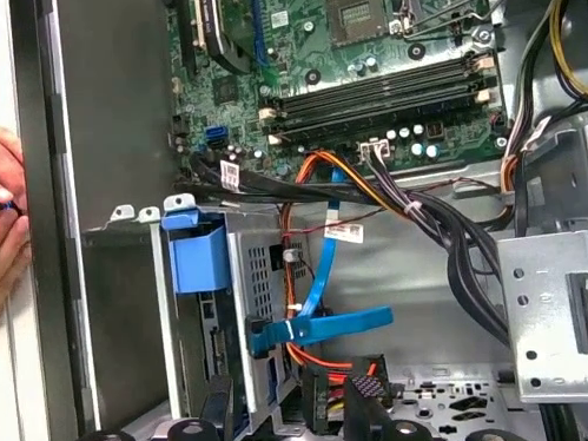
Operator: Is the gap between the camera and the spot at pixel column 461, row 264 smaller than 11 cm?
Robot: No
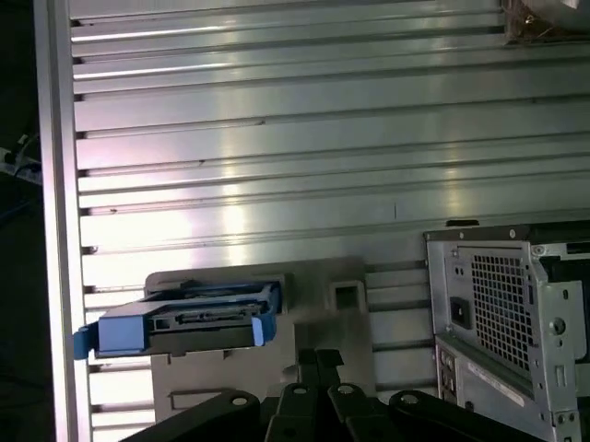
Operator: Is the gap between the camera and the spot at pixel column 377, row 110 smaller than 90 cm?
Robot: Yes
